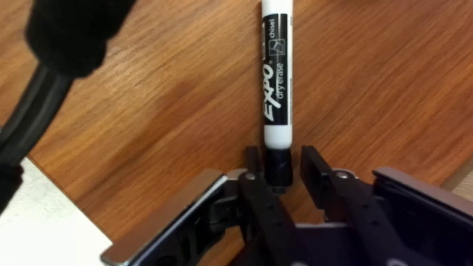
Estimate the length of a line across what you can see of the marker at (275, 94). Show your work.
Real size ≈ 1.7 cm
Edges: (263, 94), (292, 94)
Size in the image = 292 − 263 = 29 px
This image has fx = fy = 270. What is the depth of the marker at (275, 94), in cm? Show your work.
Distance from the camera = focal length × real size / size in the image = 270 × 1.7 / 29 = 15.8 cm
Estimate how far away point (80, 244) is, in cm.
16.1
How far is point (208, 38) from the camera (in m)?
0.16
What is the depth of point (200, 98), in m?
0.16
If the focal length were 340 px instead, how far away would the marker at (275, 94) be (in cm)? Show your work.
Distance from the camera = focal length × real size / size in the image = 340 × 1.7 / 29 = 19.9 cm
